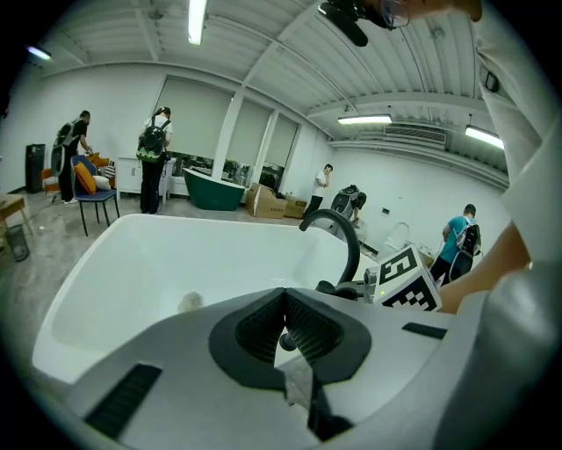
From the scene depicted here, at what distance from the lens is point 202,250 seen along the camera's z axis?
2.244ft

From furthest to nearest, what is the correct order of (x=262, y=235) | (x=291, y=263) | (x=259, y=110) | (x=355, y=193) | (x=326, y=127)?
(x=326, y=127) > (x=259, y=110) > (x=355, y=193) > (x=291, y=263) > (x=262, y=235)

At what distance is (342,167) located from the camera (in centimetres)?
359.0

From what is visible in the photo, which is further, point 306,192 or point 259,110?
point 306,192

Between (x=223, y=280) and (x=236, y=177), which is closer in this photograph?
(x=223, y=280)

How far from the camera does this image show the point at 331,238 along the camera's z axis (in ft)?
3.692

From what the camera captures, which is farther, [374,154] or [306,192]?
[306,192]

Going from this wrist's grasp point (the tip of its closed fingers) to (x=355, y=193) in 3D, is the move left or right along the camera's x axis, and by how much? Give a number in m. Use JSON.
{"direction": "right", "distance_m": 1.254}

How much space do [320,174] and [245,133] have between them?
2.059 m

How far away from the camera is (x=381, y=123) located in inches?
79.59

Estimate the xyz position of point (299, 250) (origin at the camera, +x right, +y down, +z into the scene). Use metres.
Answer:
(0.149, 0.219, 1.089)

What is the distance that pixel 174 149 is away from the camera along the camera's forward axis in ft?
6.744

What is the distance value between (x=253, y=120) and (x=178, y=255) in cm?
323.1

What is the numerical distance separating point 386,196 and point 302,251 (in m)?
2.877

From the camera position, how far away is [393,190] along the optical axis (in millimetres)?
2468

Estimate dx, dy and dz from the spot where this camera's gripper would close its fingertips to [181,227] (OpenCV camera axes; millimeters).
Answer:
(-538, -41, 491)

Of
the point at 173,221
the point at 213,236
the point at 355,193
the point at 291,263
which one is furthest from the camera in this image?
the point at 355,193

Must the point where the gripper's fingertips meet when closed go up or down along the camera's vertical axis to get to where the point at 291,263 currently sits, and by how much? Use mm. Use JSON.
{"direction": "down", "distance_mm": 267}

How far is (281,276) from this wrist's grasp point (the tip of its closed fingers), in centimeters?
101.2

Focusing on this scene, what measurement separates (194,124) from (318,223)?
378.8 cm

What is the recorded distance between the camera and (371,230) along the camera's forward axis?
289.8 cm

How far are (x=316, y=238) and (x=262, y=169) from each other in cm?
253.9

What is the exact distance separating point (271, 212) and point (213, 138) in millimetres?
2075

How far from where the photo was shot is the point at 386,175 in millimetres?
2585

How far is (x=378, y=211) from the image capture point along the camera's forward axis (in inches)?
108.47

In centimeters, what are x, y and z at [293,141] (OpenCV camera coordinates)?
(31.2, -220.9, 319.0)

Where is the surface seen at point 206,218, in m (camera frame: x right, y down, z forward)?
(-1.225, -0.104, 1.992)
